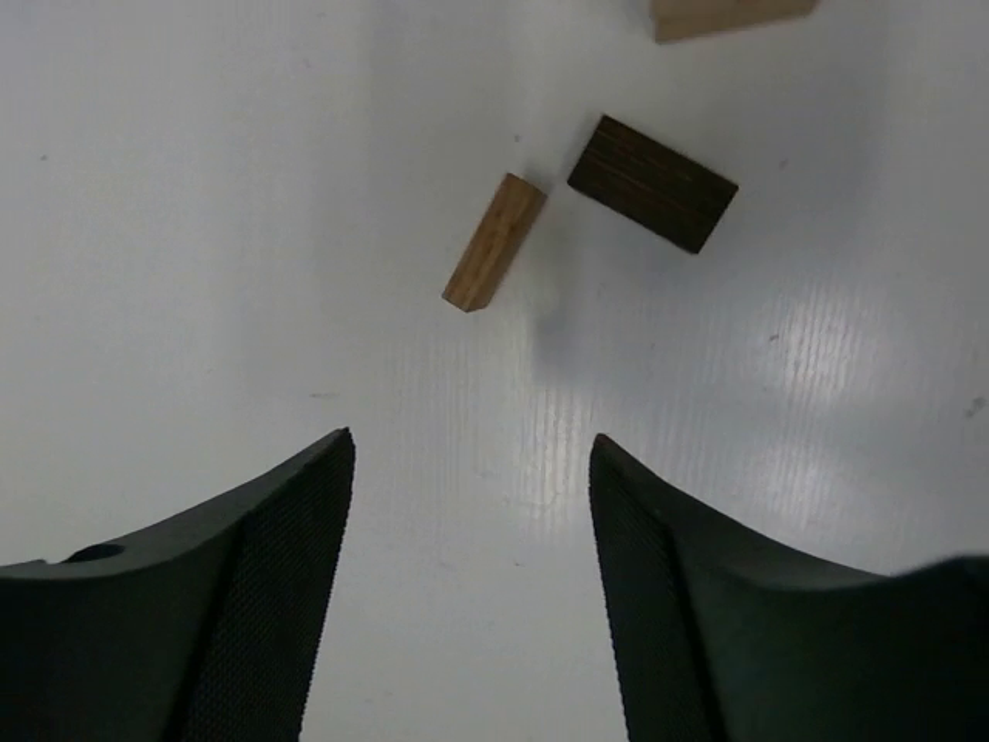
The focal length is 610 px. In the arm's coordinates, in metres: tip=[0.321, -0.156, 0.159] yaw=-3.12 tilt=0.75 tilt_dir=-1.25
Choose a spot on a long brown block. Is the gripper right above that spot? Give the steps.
Long brown block: at (516, 204)
Where the gripper would land: (561, 363)
Offset right in the image ≈ -0.017 m
Offset up in the image ≈ 0.069 m
Image right, in the arm's axes = (cos(yaw), sin(yaw)) = (cos(-3.12), sin(-3.12)) = (-1.000, -0.022)
Image up, in the arm's axes = (-sin(yaw), cos(yaw)) = (0.022, -1.000)
Move = offset right × image right + offset up × image up = -0.017 × (-1.000, -0.022) + 0.069 × (0.022, -1.000) = (0.019, -0.069) m
Goal = tip + move = (0.321, -0.156) + (0.019, -0.069) = (0.340, -0.225) m
Length of the move = √(0.019² + (-0.069)²) = 0.072 m
Lined up (within 0.02 m)? 0.072 ≥ 0.02, so no
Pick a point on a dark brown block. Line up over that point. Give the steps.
Dark brown block: at (626, 170)
Where the gripper would land: (561, 363)
Offset right in the image ≈ 0.028 m
Offset up in the image ≈ 0.081 m
Image right, in the arm's axes = (cos(yaw), sin(yaw)) = (cos(-3.12), sin(-3.12)) = (-1.000, -0.022)
Image up, in the arm's axes = (-sin(yaw), cos(yaw)) = (0.022, -1.000)
Move = offset right × image right + offset up × image up = 0.028 × (-1.000, -0.022) + 0.081 × (0.022, -1.000) = (-0.026, -0.082) m
Goal = tip + move = (0.321, -0.156) + (-0.026, -0.082) = (0.295, -0.238) m
Length of the move = √((-0.026)² + (-0.082)²) = 0.086 m
Already lined up (within 0.02 m)? 0.086 ≥ 0.02, so no
